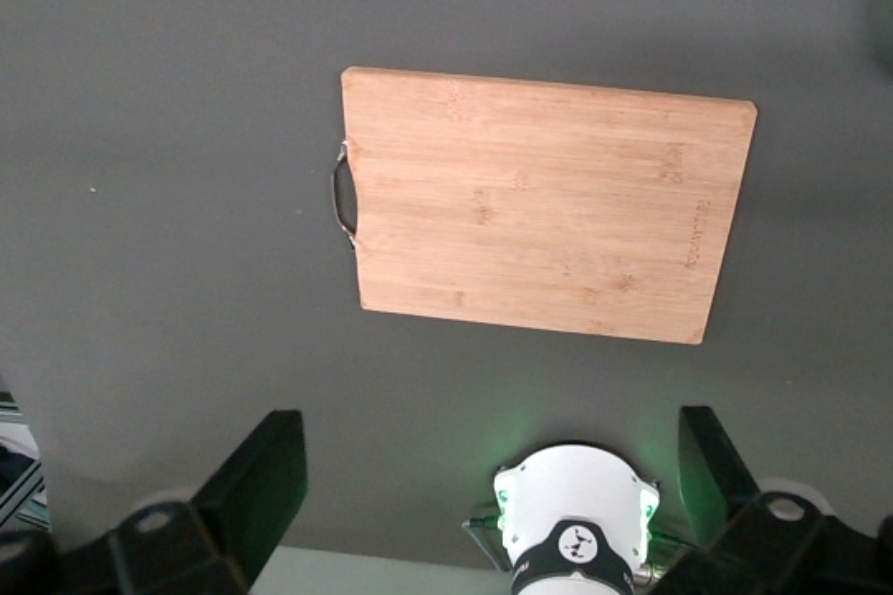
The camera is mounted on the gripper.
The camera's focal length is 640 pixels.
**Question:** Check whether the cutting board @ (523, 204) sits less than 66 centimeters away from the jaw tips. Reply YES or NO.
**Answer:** YES

